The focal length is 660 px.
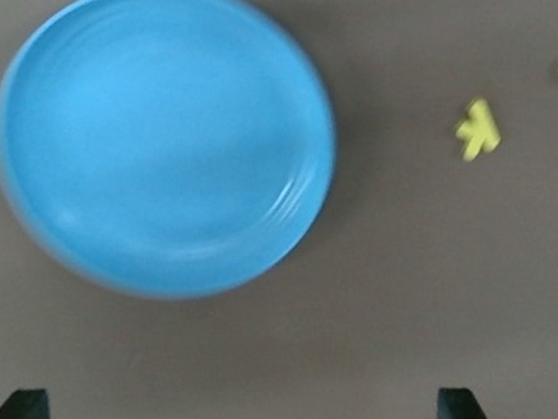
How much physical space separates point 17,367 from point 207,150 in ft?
0.73

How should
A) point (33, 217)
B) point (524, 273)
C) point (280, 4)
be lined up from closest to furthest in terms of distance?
point (280, 4) → point (33, 217) → point (524, 273)

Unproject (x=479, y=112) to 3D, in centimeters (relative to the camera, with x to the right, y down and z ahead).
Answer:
(12.4, -6.0, 40.2)

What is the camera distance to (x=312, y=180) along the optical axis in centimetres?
40.0

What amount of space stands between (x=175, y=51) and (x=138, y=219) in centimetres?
11.3

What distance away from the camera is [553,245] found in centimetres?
44.9

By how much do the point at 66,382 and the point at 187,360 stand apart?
0.297ft

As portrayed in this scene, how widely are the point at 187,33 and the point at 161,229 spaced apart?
0.13 meters

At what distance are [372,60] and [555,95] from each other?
11.8cm

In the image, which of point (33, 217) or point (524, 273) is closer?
point (33, 217)

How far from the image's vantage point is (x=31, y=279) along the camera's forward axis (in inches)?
17.86

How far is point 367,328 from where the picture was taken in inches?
18.73

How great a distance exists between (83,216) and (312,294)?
0.534ft

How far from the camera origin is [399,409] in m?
0.51

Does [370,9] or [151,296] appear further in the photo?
[151,296]

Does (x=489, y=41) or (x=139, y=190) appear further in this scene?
(x=139, y=190)

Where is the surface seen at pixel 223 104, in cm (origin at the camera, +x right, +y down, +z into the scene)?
(-3.4, -6.4, 39.4)

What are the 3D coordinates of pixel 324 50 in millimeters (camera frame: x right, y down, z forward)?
(27, -95, 386)

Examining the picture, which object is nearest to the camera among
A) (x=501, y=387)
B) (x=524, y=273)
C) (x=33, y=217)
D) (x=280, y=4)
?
(x=280, y=4)

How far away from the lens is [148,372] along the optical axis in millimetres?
490

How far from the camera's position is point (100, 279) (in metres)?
0.46

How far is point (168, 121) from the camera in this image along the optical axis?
0.40 metres

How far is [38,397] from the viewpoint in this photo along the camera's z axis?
15.3 centimetres
